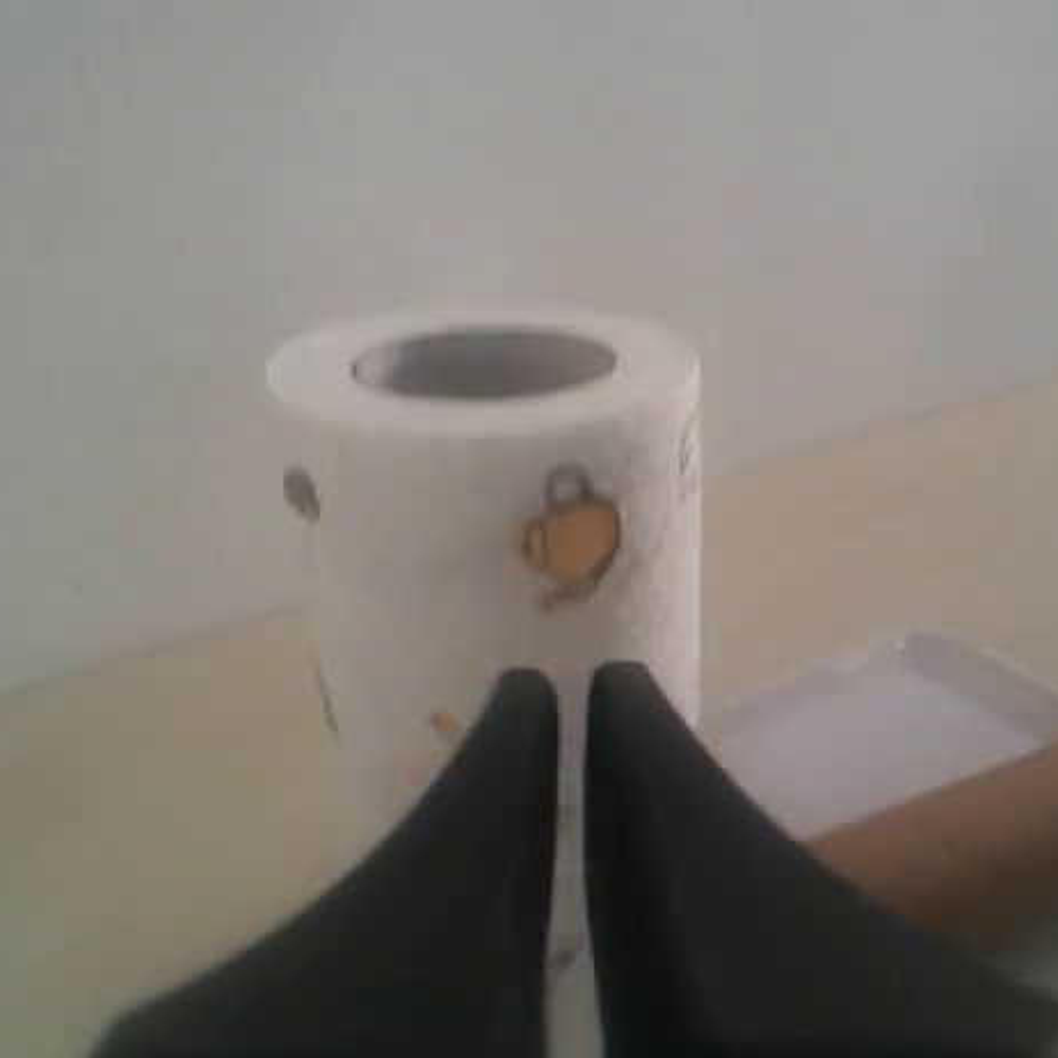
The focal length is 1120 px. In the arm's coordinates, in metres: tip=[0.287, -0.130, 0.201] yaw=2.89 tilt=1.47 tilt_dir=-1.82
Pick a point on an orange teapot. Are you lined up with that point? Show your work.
Orange teapot: at (572, 538)
Spot straight below the gripper: below the image
Gap right in the image: about -0.002 m
Gap up in the image: about 0.072 m
Image right, in the arm's axes = (cos(yaw), sin(yaw)) = (cos(2.89), sin(2.89)) = (-0.969, 0.249)
Image up, in the arm's axes = (-sin(yaw), cos(yaw)) = (-0.249, -0.969)
Move = gap right * image right + gap up * image up = -0.002 * (-0.969, 0.249) + 0.072 * (-0.249, -0.969) = (-0.016, -0.070) m
New position = tip + move = (0.287, -0.130) + (-0.016, -0.070) = (0.271, -0.200) m
Distance to move = sqrt((-0.016)^2 + (-0.070)^2) = 0.072 m
Lined up (within 0.02 m)? 0.072 >= 0.02, so no
